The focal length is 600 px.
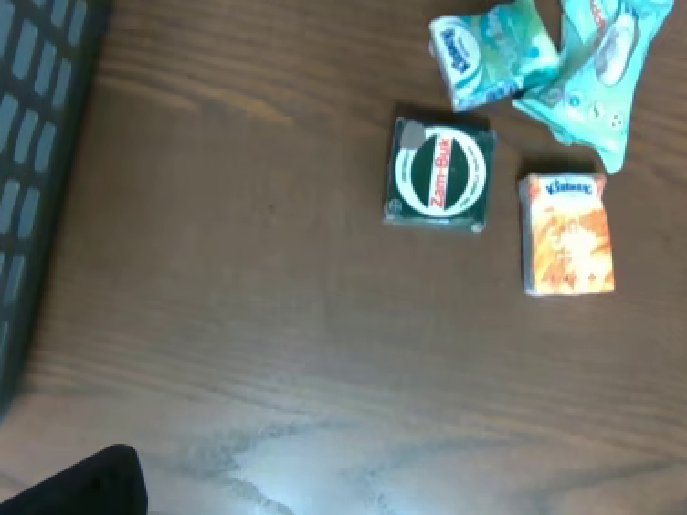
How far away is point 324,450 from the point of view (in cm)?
37.1

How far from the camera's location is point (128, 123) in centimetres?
39.5

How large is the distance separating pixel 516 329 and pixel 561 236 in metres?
0.07

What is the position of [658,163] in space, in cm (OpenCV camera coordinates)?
(21.2, -6.4, 37.5)

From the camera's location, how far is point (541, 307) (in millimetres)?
371

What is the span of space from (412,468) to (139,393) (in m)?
0.17

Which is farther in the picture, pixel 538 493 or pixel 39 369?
pixel 39 369

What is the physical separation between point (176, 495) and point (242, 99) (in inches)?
9.81

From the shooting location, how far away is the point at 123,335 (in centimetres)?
38.3

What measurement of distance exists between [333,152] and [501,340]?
162 millimetres

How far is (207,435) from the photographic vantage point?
0.38 meters

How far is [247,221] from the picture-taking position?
0.39 metres

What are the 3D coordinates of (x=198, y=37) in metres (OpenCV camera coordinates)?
(-0.091, -0.141, 0.398)

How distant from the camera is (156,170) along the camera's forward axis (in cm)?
39.1

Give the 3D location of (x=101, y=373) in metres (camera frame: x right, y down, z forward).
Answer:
(-0.145, 0.071, 0.382)

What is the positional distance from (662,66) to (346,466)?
13.34 inches

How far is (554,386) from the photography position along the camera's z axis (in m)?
0.37

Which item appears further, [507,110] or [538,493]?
[507,110]

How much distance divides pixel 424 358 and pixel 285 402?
0.296ft

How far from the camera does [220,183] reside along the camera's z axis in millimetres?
388
